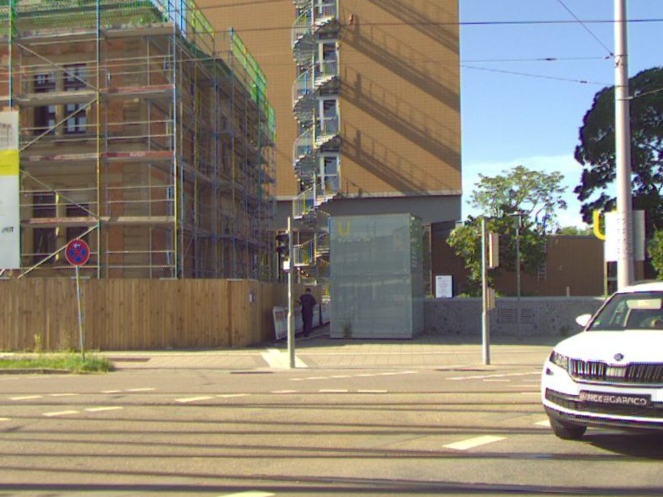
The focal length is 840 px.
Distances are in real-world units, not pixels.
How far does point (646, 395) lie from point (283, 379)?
863cm

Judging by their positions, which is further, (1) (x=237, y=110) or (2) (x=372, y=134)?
(2) (x=372, y=134)

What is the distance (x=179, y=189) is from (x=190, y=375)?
54.0 feet

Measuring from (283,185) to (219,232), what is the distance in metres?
22.5

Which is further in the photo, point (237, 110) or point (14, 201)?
point (237, 110)

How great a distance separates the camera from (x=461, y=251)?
57951mm

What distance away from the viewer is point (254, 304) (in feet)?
87.3

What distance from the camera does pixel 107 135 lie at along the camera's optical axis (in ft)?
89.5

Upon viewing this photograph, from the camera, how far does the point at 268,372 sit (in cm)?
1775

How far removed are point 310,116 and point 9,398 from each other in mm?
43030

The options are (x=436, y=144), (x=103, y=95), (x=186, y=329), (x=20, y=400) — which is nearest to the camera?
(x=20, y=400)

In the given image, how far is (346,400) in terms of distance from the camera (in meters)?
12.3

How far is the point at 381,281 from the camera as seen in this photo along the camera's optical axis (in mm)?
29296

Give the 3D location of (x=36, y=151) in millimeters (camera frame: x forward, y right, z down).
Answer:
(27810, -10041, -3193)

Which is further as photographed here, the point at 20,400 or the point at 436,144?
the point at 436,144

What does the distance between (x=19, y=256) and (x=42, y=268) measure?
3669mm

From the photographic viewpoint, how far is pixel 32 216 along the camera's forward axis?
87.2ft

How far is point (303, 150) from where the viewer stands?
182 ft

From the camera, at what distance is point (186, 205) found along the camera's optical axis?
100ft

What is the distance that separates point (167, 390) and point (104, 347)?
34.8ft

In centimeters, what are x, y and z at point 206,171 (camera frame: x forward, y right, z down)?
(3209, -486, -286)

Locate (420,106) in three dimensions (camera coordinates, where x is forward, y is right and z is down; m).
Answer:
(54.68, 5.42, -8.60)

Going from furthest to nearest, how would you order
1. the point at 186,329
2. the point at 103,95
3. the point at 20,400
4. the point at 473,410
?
1. the point at 103,95
2. the point at 186,329
3. the point at 20,400
4. the point at 473,410
